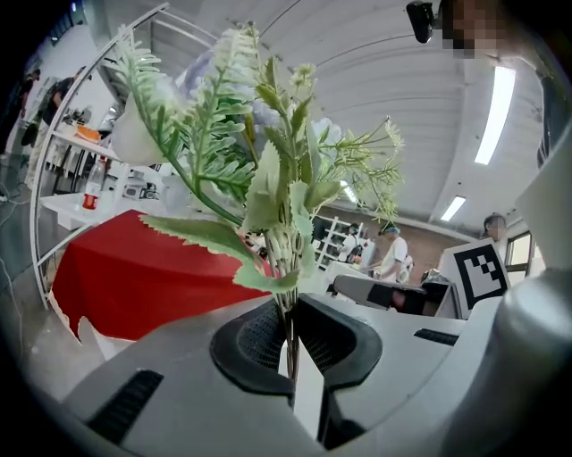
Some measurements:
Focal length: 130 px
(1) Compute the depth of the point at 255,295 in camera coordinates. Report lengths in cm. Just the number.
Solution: 52.3
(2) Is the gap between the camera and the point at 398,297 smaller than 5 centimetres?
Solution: no
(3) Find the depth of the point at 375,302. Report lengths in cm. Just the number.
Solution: 11.6
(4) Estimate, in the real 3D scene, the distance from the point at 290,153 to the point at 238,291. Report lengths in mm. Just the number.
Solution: 518
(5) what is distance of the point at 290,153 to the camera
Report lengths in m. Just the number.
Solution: 0.099
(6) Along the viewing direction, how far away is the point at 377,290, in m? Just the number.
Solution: 0.117
